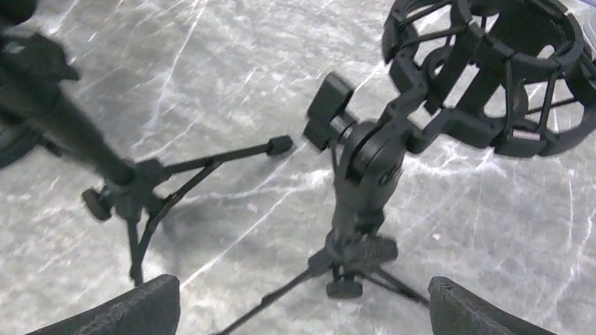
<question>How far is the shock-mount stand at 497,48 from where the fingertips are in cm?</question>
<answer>10.8 centimetres, roughly.</answer>
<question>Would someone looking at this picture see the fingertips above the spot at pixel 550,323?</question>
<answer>Yes.</answer>
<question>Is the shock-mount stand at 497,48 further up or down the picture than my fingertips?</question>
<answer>The shock-mount stand at 497,48 is further up in the picture.</answer>
